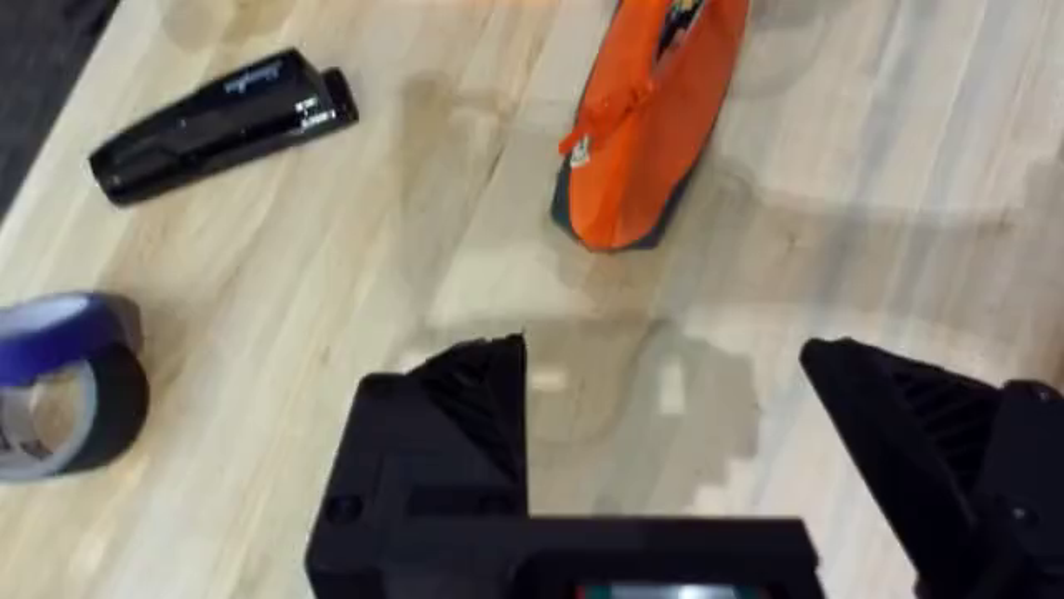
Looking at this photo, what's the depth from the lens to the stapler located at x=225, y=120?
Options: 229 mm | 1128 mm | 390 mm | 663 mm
390 mm
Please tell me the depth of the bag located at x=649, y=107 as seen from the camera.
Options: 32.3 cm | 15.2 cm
32.3 cm
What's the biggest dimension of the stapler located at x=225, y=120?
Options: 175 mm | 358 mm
175 mm
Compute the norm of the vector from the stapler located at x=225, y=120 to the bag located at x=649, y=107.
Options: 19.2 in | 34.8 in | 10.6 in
10.6 in
